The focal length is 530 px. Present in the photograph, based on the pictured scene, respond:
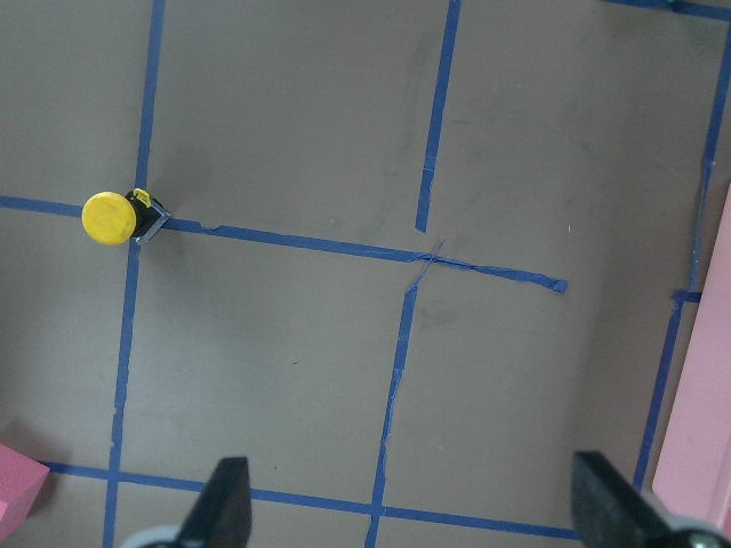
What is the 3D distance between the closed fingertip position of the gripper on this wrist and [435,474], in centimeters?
35.0

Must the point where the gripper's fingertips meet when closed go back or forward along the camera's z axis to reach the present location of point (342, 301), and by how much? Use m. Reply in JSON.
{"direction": "forward", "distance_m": 0.306}

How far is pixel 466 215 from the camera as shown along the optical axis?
1.504 ft

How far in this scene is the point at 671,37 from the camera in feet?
1.450

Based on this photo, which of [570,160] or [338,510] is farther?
[338,510]

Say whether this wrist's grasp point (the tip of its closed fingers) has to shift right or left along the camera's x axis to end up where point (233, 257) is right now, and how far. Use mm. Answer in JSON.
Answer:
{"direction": "left", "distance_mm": 128}

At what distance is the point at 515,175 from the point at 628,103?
112 millimetres

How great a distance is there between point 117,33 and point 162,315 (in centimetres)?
24.1

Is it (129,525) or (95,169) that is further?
(129,525)

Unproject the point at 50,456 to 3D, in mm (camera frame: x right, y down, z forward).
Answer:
(-288, 164, 482)

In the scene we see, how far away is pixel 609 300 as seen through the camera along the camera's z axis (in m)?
0.467

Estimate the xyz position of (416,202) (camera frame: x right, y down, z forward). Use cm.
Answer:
(4.3, -6.3, 45.7)

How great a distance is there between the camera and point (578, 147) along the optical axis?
45.2cm

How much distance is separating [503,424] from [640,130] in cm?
28.1

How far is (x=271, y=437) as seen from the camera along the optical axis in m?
0.480

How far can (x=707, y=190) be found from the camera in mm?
456

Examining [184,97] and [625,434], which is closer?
[184,97]

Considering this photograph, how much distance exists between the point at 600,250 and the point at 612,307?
52mm

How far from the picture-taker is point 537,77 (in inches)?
17.54

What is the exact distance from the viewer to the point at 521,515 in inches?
19.21

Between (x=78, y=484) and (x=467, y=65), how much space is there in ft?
1.670

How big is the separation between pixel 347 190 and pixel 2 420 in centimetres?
37.6

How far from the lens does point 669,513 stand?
1.481 ft

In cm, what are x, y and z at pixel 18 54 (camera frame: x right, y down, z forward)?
(-29.3, -18.7, 44.3)

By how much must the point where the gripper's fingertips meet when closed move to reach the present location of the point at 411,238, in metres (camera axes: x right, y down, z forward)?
(0.027, -0.091, 0.300)
